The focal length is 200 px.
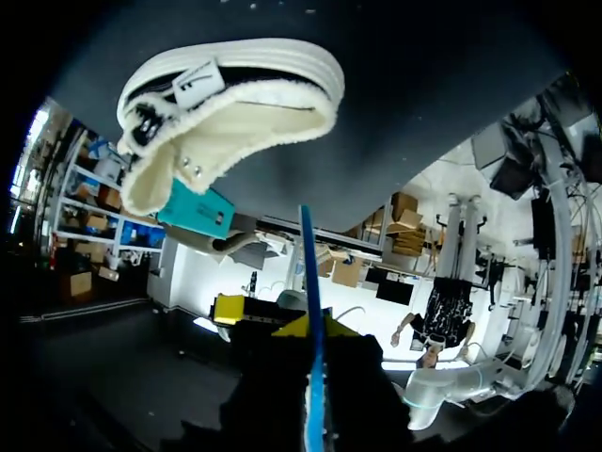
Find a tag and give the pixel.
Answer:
(194, 80)

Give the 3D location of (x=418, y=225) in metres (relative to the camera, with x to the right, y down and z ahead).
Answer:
(1.057, -0.157, 1.794)

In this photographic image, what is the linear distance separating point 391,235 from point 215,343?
386.2 cm

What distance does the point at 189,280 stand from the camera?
348.7cm

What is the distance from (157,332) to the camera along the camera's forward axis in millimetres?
3272

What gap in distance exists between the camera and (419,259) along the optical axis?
324.7 cm

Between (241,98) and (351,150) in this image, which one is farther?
(351,150)

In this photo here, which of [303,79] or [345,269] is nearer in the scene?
[303,79]

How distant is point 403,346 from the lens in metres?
3.36

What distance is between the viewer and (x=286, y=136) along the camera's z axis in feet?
0.47

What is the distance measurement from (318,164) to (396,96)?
0.17 metres

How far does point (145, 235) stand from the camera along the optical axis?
8.599 ft

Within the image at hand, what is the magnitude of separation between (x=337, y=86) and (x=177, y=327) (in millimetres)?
4964

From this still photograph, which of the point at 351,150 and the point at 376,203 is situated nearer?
the point at 351,150

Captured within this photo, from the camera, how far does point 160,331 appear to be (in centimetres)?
332.5

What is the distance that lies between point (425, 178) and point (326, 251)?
3.449ft

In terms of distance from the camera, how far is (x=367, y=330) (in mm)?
3390

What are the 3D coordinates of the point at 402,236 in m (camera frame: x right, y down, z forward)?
(1.329, -0.063, 2.754)
